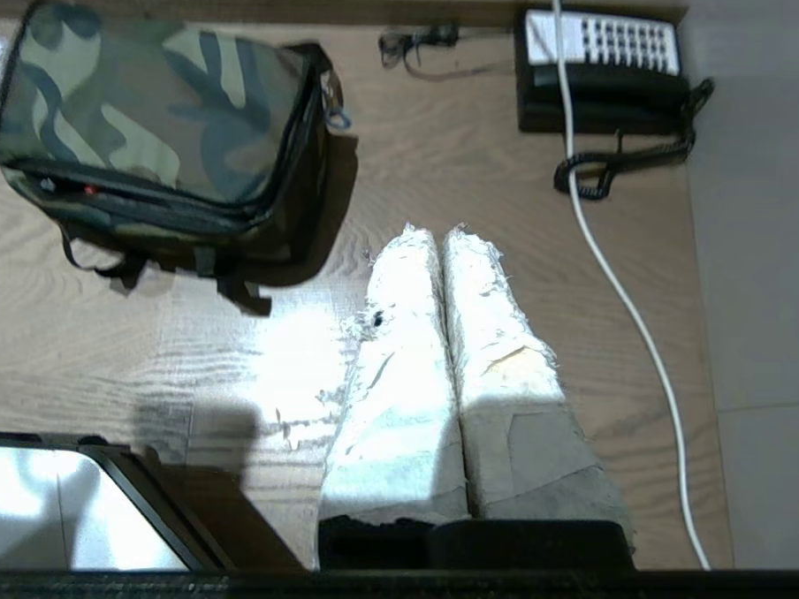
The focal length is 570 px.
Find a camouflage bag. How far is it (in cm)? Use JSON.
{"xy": [161, 133], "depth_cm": 55.9}
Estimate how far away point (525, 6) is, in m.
0.754
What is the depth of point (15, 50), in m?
0.591
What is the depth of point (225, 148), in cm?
55.7
